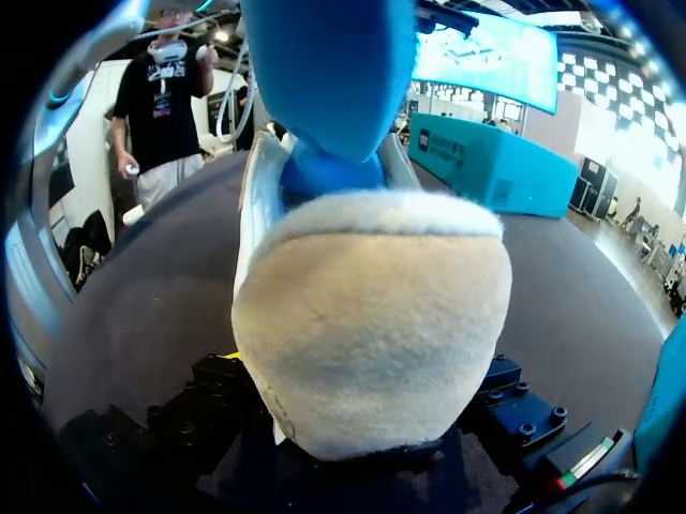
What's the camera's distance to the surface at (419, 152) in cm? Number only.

51

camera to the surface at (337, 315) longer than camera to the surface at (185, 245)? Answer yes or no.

no

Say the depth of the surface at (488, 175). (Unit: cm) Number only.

29

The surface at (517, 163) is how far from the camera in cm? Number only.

27

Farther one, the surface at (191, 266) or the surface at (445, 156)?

surface at (445, 156)

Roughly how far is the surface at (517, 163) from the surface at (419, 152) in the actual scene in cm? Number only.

29

